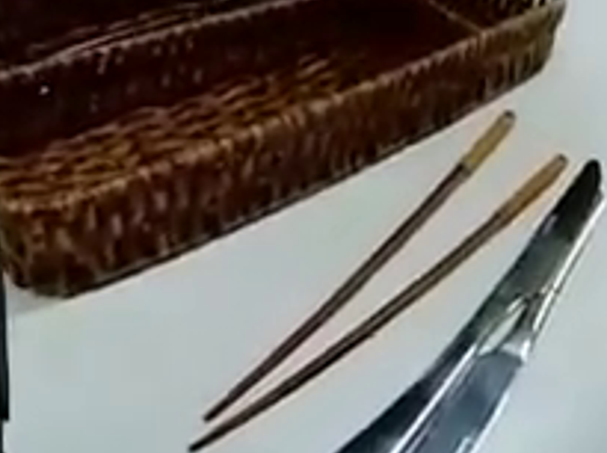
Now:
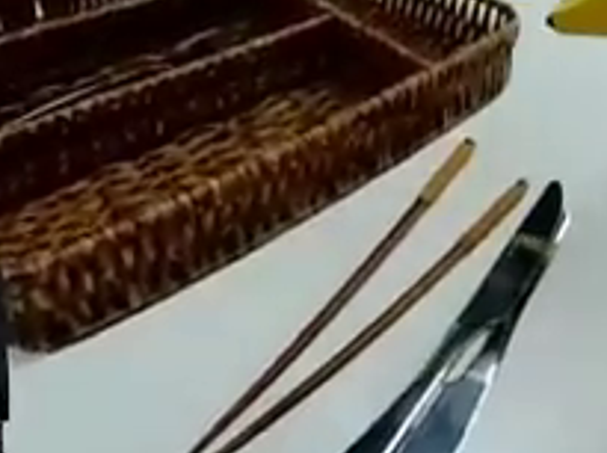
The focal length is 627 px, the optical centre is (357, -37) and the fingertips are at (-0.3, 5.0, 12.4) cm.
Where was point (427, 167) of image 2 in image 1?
[468, 136]
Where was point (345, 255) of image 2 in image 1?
[381, 217]
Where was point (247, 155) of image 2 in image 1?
[287, 107]
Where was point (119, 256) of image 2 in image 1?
[151, 198]
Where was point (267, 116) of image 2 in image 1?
[307, 73]
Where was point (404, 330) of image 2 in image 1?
[438, 299]
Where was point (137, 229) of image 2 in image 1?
[174, 170]
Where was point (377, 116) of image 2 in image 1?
[423, 79]
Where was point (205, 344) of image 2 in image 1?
[234, 297]
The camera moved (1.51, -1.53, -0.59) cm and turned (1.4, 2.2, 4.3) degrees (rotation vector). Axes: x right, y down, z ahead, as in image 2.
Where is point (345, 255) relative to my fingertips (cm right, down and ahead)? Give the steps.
In image 1: (381, 217)
Lens distortion: too large to triangulate
Estimated depth ≈ 26.4 cm
Right of the camera ≈ -0.5 cm
Down from the camera ≈ 13.3 cm
Offset = (right, down, depth) - fingertips = (-0.5, 13.3, 26.4) - (-0.3, 5.0, 12.4) = (-0.2, 8.3, 14.0) cm
Would the fingertips close on that exact spot? no
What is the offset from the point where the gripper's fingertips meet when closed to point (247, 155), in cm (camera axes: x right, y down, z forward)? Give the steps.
In image 1: (287, 107)
Lens distortion: too large to triangulate
Estimated depth ≈ 31.1 cm
Right of the camera ≈ -5.7 cm
Down from the camera ≈ 10.0 cm
Offset = (right, down, depth) - fingertips = (-5.7, 10.0, 31.1) - (-0.3, 5.0, 12.4) = (-5.4, 5.0, 18.7) cm
Would the fingertips close on that exact spot? no
